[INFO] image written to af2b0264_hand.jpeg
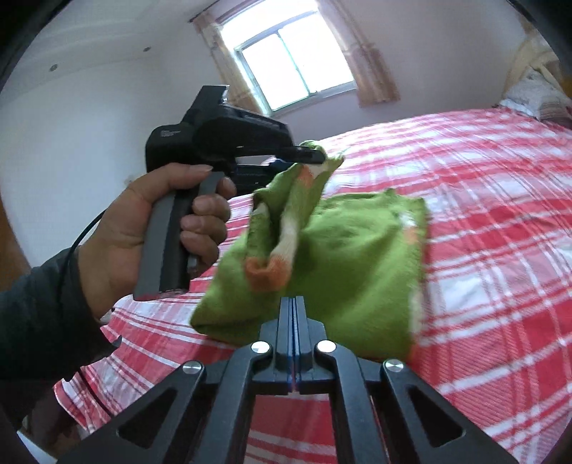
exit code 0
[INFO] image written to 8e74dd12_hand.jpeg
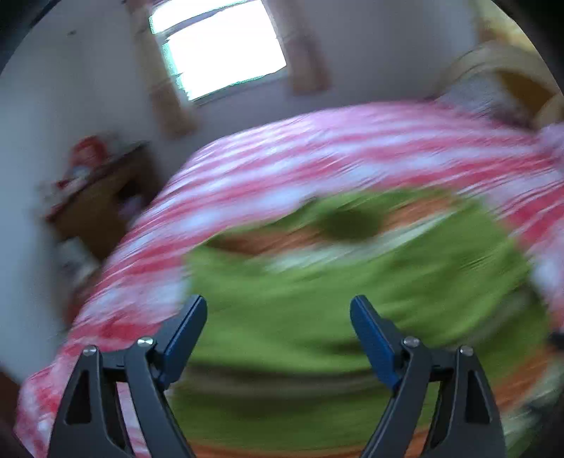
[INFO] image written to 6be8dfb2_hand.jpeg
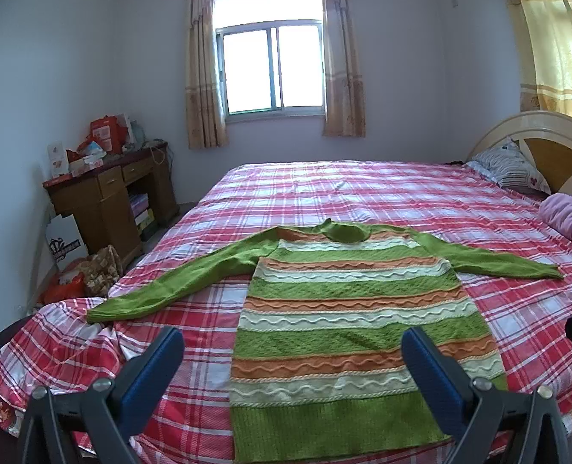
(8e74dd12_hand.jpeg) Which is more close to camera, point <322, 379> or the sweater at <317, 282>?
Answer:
That's point <322, 379>.
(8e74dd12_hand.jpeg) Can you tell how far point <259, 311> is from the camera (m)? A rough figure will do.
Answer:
That's 0.20 meters.
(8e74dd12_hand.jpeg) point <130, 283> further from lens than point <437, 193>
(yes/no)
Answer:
yes
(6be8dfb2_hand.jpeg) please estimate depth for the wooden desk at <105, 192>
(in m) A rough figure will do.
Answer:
Looks like 1.40 meters.
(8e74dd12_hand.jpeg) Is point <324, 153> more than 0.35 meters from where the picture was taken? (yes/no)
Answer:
yes
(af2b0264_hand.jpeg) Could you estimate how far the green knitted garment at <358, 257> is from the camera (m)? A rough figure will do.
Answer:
Close to 0.19 meters.
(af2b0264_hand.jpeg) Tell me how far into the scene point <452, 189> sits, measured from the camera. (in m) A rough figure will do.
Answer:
The camera is 0.25 meters from point <452, 189>.
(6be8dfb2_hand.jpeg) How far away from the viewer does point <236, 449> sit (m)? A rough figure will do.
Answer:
Depth: 0.22 meters.
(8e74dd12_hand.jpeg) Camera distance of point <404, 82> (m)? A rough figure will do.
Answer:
Approximately 1.42 meters.
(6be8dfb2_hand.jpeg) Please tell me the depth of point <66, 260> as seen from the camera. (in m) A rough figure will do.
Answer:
1.36 meters from the camera.
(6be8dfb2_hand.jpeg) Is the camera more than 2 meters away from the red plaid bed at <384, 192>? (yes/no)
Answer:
no
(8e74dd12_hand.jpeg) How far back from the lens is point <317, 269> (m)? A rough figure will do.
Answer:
Around 0.23 meters.
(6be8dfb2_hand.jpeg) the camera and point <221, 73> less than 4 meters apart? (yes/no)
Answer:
yes
